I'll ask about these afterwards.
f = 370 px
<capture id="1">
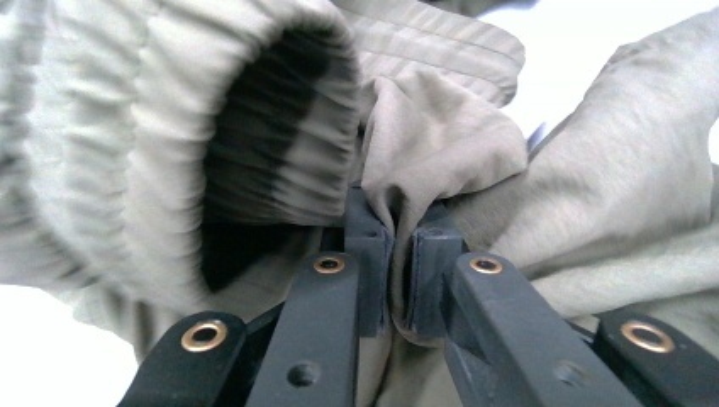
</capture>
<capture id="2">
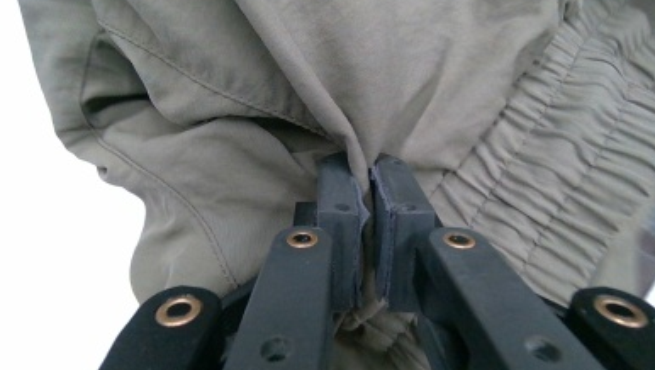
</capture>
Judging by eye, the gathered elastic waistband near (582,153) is 0.154 metres from the camera.
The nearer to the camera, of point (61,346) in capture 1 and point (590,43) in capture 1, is point (61,346) in capture 1.
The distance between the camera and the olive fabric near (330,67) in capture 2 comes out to 0.096 metres.
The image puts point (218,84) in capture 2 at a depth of 0.101 metres.
